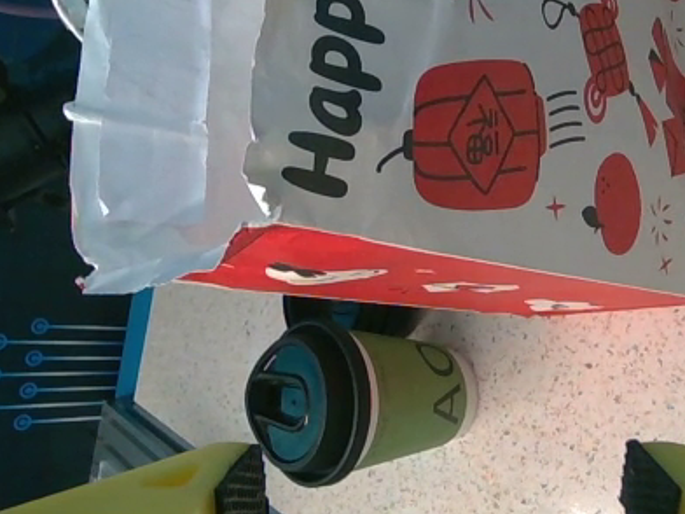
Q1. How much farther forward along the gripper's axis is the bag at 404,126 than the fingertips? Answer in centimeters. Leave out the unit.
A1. 10

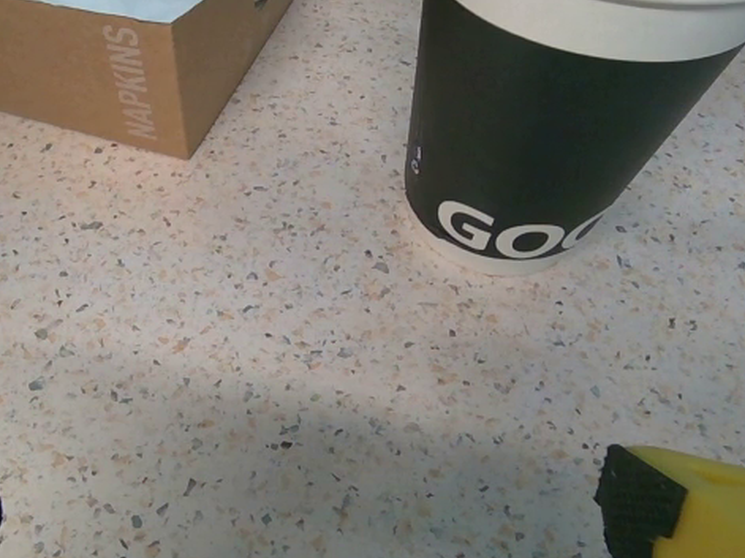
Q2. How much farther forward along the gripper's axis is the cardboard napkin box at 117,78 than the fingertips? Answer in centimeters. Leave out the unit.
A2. 15

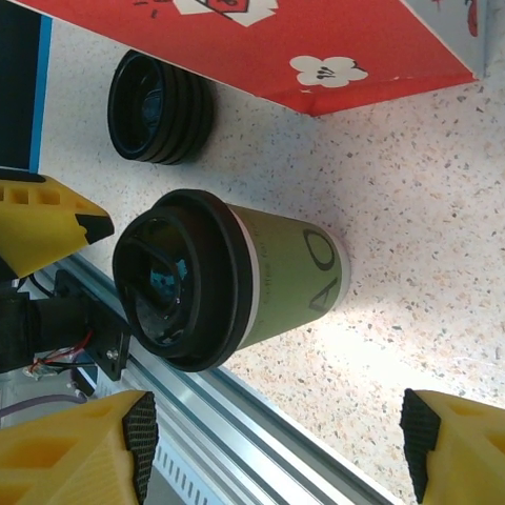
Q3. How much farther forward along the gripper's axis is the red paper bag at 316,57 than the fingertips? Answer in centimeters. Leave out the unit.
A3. 14

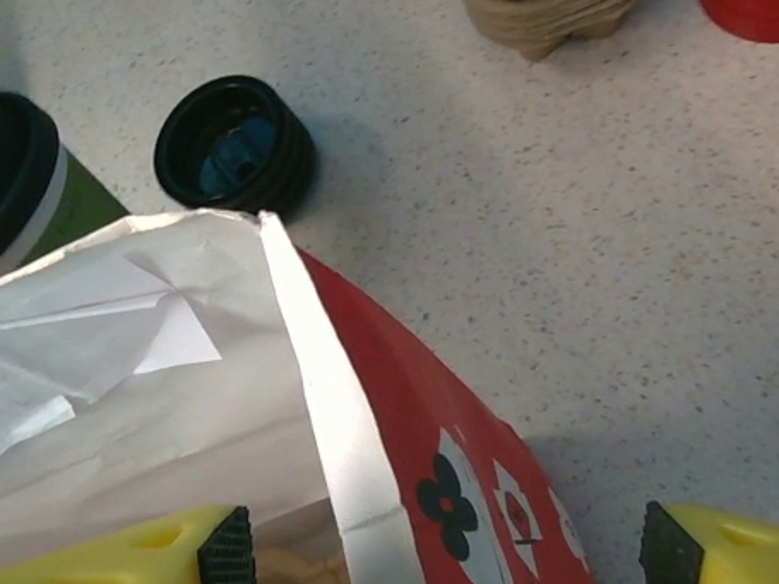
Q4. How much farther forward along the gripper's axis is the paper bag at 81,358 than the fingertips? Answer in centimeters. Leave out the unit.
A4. 6

